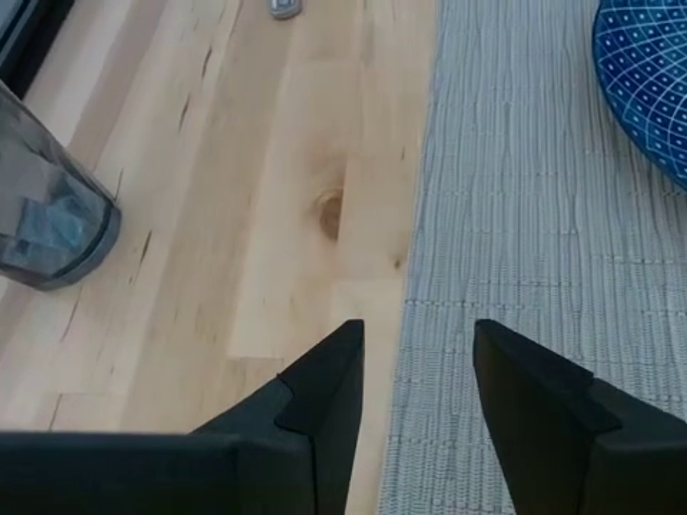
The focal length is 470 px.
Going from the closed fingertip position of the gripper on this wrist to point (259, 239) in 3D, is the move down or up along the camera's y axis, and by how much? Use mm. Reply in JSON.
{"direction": "up", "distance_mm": 29}

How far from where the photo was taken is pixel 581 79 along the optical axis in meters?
0.230

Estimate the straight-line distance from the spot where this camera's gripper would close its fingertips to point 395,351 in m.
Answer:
0.084

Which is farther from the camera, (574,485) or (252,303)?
(252,303)

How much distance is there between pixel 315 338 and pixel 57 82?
10.53 inches

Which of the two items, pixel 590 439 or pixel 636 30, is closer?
pixel 590 439

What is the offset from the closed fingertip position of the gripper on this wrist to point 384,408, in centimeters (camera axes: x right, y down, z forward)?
(-0.3, 3.9, 7.2)

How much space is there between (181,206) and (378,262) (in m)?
0.114

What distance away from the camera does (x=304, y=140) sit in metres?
0.253

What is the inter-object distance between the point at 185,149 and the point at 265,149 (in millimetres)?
49

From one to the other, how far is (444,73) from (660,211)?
0.132m

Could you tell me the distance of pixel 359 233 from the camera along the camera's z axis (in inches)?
8.62

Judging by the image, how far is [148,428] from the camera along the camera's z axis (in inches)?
7.89

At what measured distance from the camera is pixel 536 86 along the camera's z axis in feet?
0.771

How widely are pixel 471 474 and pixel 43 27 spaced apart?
0.400 metres

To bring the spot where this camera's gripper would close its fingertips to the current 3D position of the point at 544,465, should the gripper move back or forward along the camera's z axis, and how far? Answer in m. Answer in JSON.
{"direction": "back", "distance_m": 0.037}

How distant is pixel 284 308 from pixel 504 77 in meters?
0.167

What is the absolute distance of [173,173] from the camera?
264 millimetres

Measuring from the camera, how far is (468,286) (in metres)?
0.195

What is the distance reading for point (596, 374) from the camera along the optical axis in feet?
0.549

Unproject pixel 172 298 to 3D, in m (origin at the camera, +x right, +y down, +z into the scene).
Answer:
(-0.081, 0.019, 0.227)

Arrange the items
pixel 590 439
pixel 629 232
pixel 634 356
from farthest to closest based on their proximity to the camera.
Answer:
pixel 629 232 > pixel 634 356 > pixel 590 439

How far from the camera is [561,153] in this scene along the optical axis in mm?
213

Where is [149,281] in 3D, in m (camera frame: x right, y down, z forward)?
(-0.095, 0.012, 0.235)

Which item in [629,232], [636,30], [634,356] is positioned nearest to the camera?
[634,356]

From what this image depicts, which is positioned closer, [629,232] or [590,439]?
[590,439]

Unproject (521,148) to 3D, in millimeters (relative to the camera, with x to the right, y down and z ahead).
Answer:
(87, -53, 220)
